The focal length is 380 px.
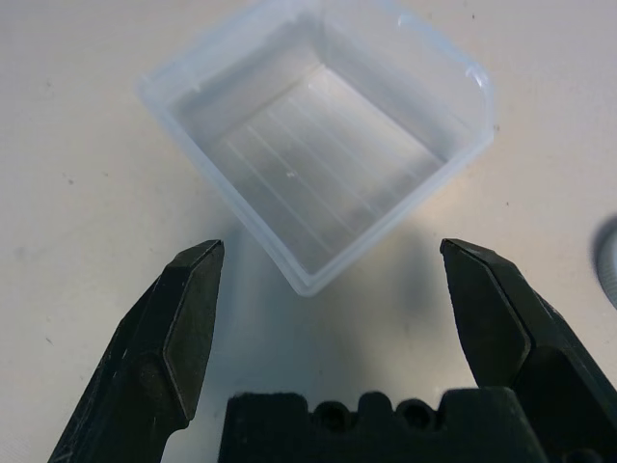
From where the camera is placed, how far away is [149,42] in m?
0.230

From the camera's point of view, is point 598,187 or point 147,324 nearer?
point 147,324

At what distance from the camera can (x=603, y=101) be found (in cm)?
17.5

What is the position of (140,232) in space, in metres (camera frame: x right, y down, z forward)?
(-0.074, 0.001, 0.173)

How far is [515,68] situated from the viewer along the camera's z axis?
18.9 centimetres

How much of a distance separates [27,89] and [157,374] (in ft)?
0.755

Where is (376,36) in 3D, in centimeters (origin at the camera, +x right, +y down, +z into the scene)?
(3.8, -10.1, 19.4)

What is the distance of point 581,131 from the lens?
6.70 inches

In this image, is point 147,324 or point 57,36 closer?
point 147,324

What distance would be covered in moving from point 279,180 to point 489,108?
0.337ft

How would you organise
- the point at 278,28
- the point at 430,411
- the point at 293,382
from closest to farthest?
the point at 430,411 < the point at 293,382 < the point at 278,28

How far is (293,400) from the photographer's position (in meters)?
0.064

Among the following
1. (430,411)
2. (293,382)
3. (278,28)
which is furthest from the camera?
(278,28)

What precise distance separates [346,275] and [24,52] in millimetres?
251

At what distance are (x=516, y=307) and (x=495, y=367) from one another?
0.055ft

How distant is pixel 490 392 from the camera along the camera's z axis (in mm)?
63

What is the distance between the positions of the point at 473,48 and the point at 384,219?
11.2 cm

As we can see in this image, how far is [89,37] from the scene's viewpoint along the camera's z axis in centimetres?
24.0

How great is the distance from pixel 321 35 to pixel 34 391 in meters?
0.210

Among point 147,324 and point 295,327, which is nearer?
point 147,324

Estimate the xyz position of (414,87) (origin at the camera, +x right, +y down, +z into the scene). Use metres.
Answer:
(0.054, -0.070, 0.184)

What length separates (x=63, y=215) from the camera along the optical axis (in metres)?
0.181

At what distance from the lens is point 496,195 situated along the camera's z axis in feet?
0.532
